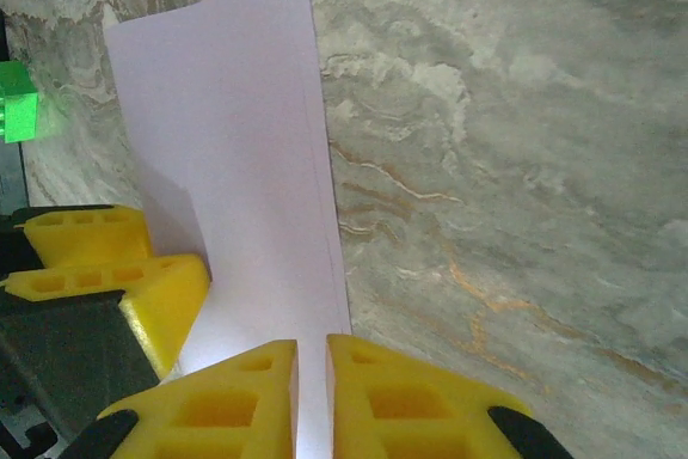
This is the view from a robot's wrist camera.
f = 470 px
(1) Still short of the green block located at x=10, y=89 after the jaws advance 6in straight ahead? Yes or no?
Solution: Yes.
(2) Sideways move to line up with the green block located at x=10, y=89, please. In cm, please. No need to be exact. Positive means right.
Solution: -20
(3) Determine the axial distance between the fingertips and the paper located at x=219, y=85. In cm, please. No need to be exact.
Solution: 9
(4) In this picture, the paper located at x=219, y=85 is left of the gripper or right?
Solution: left
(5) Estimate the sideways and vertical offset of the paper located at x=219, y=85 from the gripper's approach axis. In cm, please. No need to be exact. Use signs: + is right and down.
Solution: [-3, -3]
